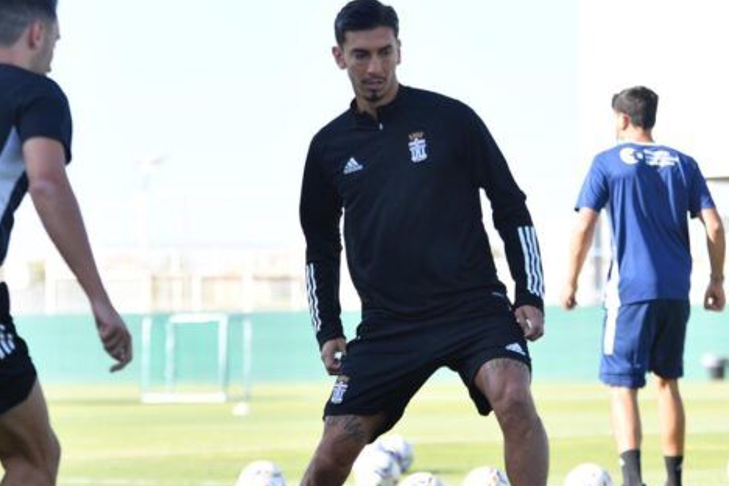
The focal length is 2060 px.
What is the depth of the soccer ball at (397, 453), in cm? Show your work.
Endpoints: (379, 437), (409, 470)
Actual size ≈ 32.2 cm
Apparent size = √((409 - 379)² + (470 - 437)²) = 45 px
Depth = focal length × actual size / apparent size = 2060 × 32.2 / 45 = 1474.0 cm
